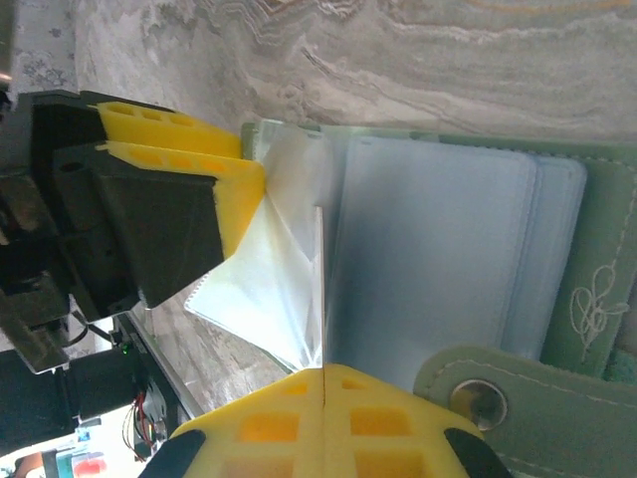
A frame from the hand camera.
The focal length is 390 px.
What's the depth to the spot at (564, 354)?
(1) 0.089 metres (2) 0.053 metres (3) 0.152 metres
1
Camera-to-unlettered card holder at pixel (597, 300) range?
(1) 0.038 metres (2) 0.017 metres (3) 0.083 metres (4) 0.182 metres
3
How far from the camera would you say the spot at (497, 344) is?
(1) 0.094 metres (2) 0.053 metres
1
